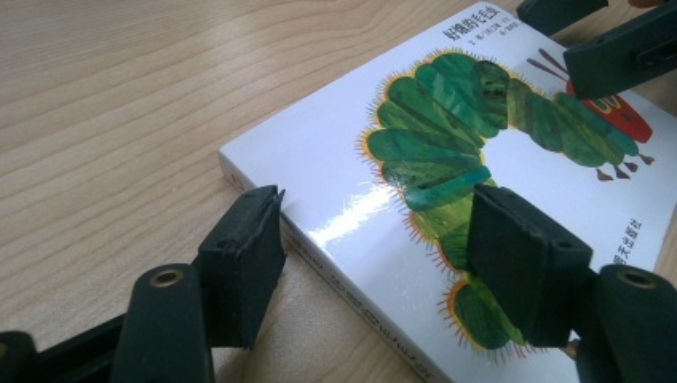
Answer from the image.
[INFO] the book at [336, 184] z distance from camera: 10 cm
[INFO] farther from viewpoint point [45, 240] vs point [27, 31]: point [27, 31]
[INFO] point [48, 141] distance from lens: 12 cm
[INFO] nearest to cam (point [21, 53]|point [304, 224]): point [304, 224]
[INFO] range to point [360, 235]: 9 cm
[INFO] point [120, 115] depth estimate: 13 cm
